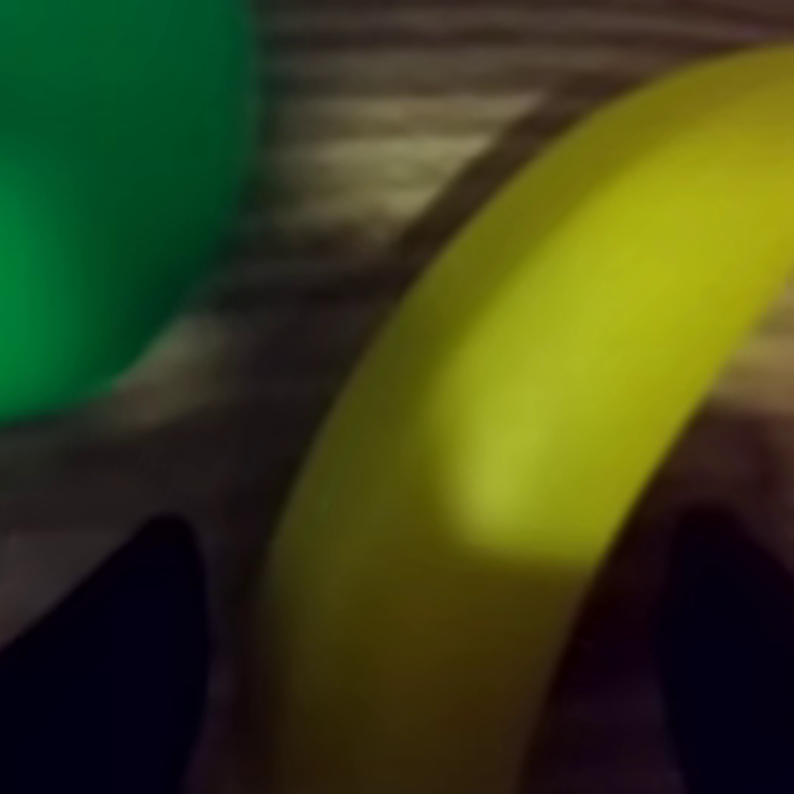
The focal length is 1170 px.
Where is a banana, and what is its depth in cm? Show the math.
Location: (581, 347)
Edge pixels: (383, 328), (651, 477)
Apparent size = sqrt((651 - 383)**2 + (477 - 328)**2) = 307 px
Real size ~ 3.0 cm
Distance from the camera = focal length * real size / apparent size = 1170 * 3.0 / 307 = 11.4 cm
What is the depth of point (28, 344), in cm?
9.6
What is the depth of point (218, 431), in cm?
13.9
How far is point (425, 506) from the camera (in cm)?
10.4
